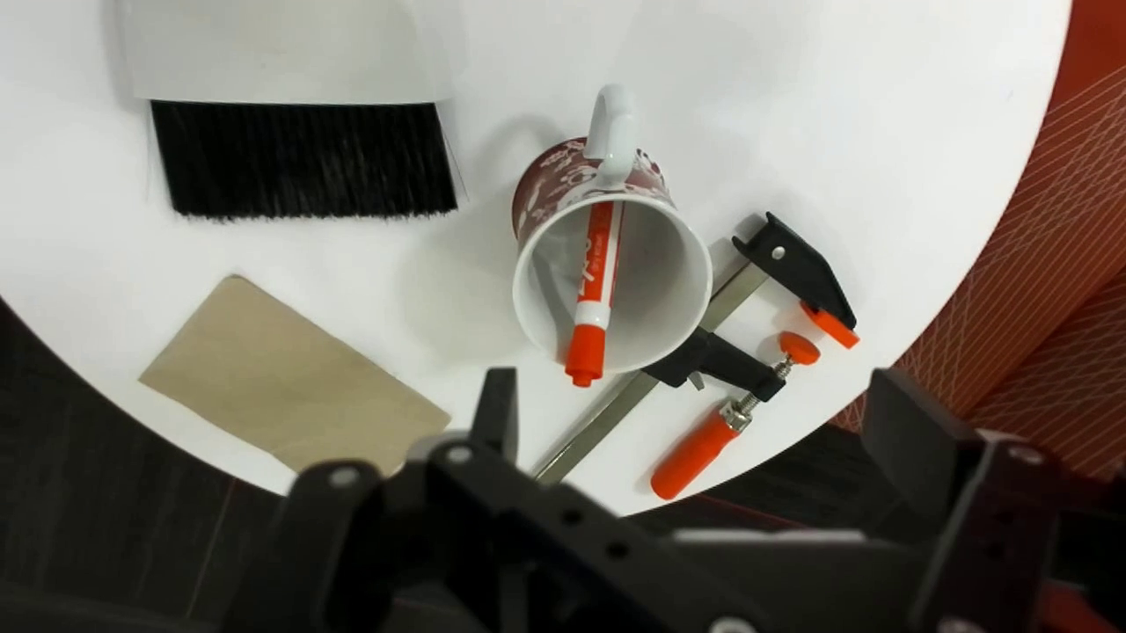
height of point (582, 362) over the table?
It's 10.5 centimeters up.
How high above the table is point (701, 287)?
Its height is 8.1 centimeters.
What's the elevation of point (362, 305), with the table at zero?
It's 0.0 centimeters up.
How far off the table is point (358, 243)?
Its height is 0.0 centimeters.
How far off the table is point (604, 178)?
Its height is 8.3 centimeters.
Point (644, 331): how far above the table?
It's 6.7 centimeters up.
